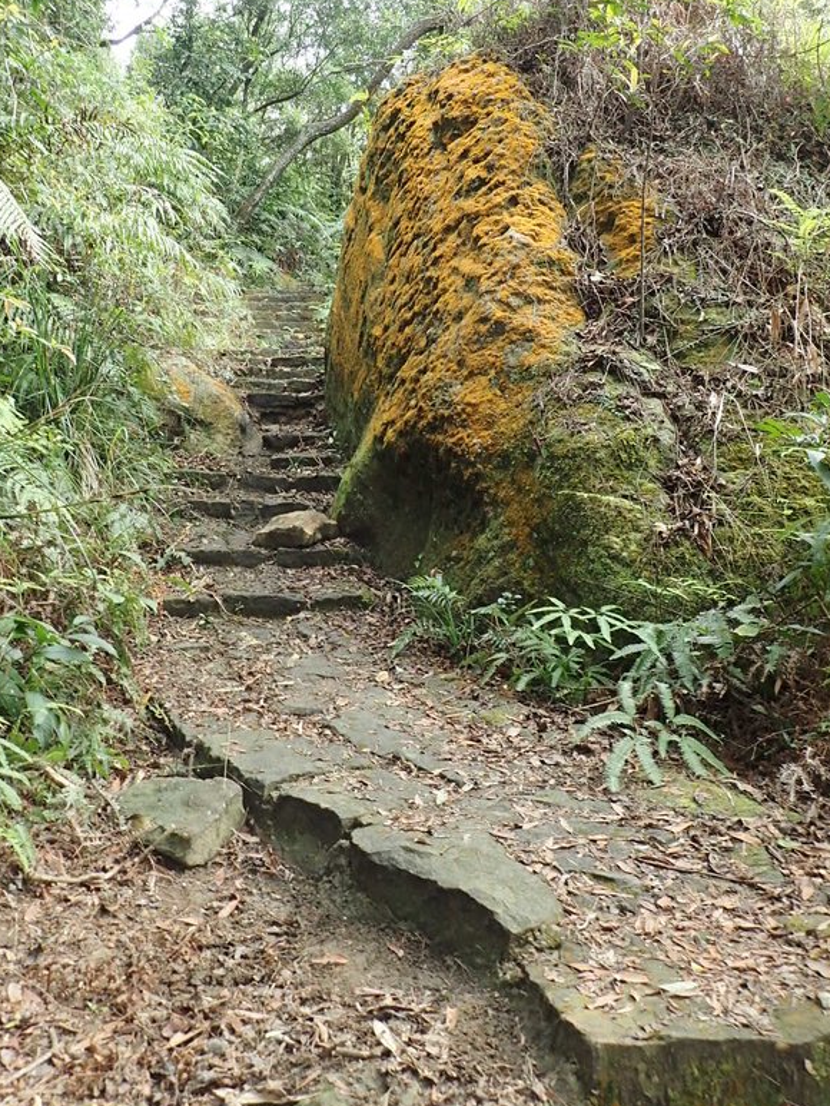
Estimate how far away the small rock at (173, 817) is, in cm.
249.2
